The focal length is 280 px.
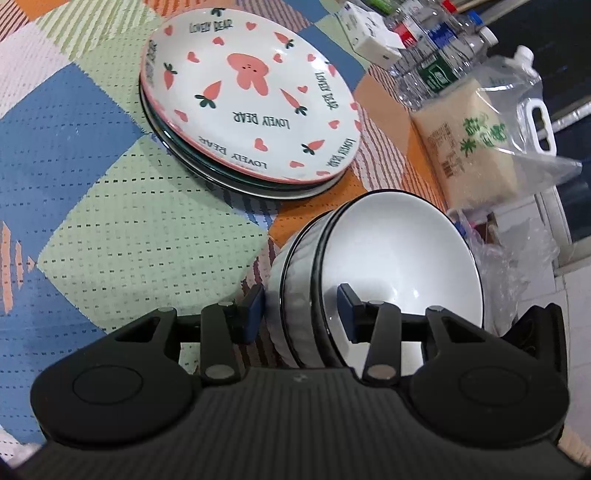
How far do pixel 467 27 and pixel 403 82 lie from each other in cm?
17.7

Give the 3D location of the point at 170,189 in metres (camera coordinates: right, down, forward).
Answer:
(-0.090, -0.028, 0.176)

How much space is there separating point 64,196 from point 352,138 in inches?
9.16

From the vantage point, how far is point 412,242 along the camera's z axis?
0.176 m

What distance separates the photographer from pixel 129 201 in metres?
0.157

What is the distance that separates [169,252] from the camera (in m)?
0.164

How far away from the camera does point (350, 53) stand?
401 millimetres

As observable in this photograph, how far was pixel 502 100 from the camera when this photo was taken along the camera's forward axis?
0.305 metres

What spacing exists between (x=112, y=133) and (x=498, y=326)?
0.495 meters

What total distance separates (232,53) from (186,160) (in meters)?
0.137

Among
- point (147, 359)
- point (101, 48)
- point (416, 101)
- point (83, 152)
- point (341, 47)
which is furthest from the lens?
point (416, 101)

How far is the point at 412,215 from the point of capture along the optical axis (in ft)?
0.567

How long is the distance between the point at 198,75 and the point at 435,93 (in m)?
0.405

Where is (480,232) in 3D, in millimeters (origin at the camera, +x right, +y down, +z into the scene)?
(336, 5, 438)

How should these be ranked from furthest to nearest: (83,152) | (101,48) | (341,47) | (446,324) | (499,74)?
1. (341,47)
2. (499,74)
3. (101,48)
4. (83,152)
5. (446,324)

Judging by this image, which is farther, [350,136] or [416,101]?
[416,101]

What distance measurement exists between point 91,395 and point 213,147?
0.520 ft

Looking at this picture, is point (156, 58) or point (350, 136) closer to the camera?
point (156, 58)

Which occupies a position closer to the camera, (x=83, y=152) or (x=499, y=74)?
(x=83, y=152)

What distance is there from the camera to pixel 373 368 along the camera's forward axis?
0.203 ft

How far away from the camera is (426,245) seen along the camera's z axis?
172 mm

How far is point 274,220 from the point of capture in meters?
0.217

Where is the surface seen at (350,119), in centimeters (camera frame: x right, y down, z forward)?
(4.8, -10.5, 24.6)
